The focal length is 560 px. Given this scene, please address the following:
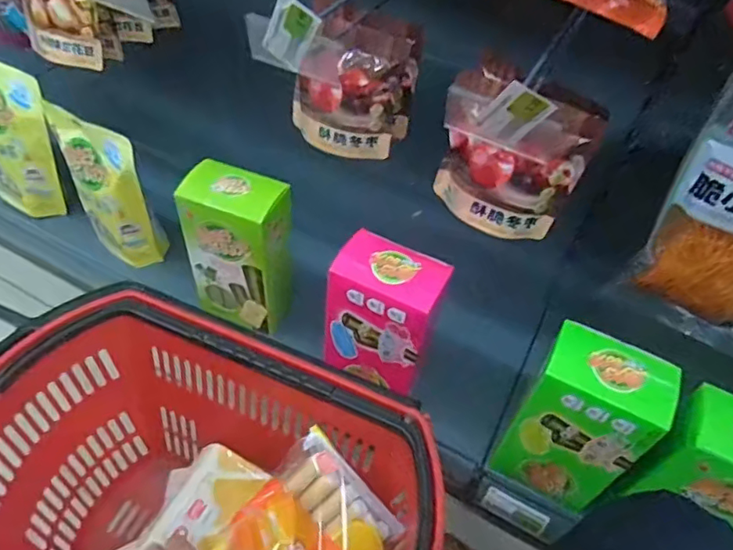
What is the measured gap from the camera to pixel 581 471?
0.622 meters

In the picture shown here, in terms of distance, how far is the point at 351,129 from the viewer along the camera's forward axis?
0.676 meters

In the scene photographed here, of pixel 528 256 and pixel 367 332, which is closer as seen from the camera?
pixel 367 332

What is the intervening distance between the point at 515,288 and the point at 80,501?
720 mm

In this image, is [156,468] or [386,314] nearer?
[386,314]

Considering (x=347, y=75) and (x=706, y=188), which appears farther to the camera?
(x=347, y=75)

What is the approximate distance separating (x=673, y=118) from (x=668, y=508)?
490 millimetres

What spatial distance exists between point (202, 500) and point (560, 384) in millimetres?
413

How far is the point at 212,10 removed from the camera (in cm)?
83.9

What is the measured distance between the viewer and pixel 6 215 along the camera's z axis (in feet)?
2.999

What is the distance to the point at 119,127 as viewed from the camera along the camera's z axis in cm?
89.9

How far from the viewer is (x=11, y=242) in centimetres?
94.6

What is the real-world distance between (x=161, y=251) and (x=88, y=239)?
141 mm

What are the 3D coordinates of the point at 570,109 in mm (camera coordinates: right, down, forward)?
(197, -159, 546)

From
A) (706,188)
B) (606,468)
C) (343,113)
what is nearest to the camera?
(706,188)

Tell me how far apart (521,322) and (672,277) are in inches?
14.02

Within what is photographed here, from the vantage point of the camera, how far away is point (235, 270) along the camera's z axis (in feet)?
2.421

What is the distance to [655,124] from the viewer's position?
2.450 ft

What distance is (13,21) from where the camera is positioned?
837mm

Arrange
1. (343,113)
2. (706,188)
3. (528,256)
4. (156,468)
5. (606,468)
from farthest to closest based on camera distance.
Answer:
(528,256), (156,468), (343,113), (606,468), (706,188)

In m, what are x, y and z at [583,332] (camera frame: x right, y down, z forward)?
(0.224, 0.060, 0.580)

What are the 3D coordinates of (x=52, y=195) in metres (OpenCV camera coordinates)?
(-0.498, -0.125, 0.881)

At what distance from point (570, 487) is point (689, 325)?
0.228 metres
